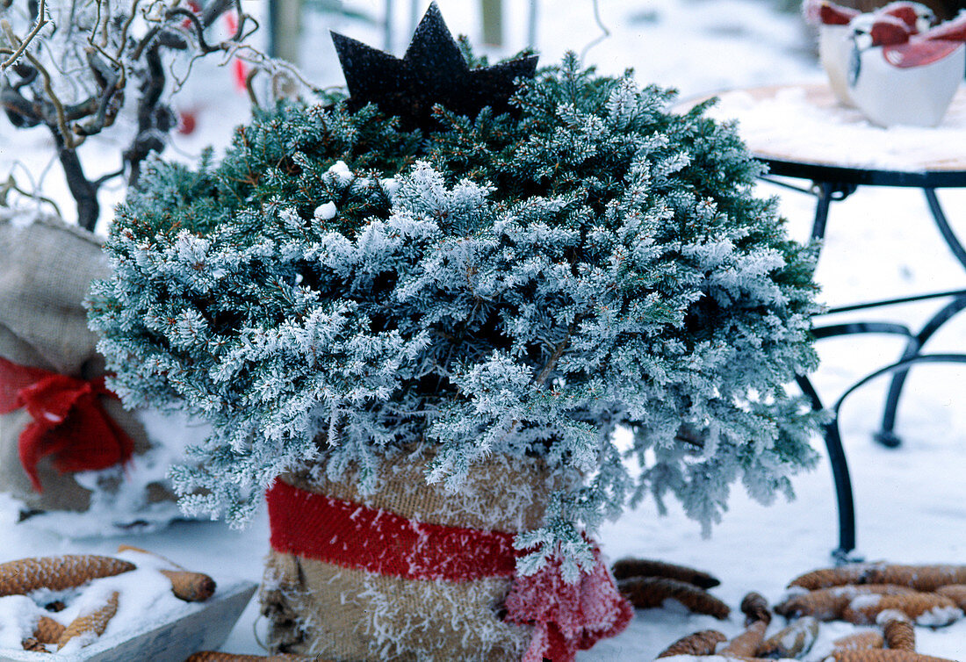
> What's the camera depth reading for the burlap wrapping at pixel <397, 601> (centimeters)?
106.1
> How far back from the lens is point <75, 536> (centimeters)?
133.2
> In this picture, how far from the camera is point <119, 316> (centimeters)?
102.9
